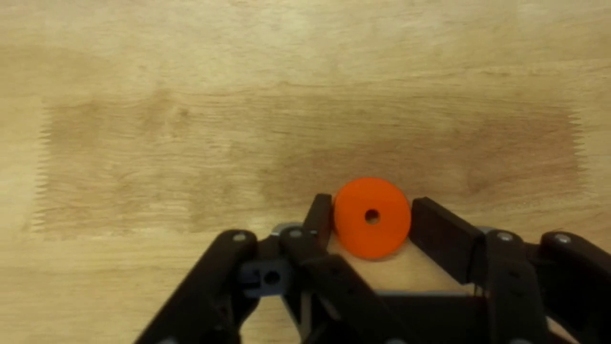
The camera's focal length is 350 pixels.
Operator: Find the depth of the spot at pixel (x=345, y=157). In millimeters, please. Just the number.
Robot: 174
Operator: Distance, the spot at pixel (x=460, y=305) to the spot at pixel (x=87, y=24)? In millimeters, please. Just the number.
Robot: 225
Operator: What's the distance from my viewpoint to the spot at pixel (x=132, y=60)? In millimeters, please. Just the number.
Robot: 189
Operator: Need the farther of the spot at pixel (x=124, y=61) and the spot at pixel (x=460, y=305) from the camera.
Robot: spot at pixel (x=124, y=61)
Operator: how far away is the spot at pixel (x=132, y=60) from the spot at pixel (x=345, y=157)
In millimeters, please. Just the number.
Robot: 125
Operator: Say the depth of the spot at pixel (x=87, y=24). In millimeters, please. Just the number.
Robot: 195
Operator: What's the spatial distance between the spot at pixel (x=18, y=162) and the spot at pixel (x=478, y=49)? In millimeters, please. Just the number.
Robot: 245
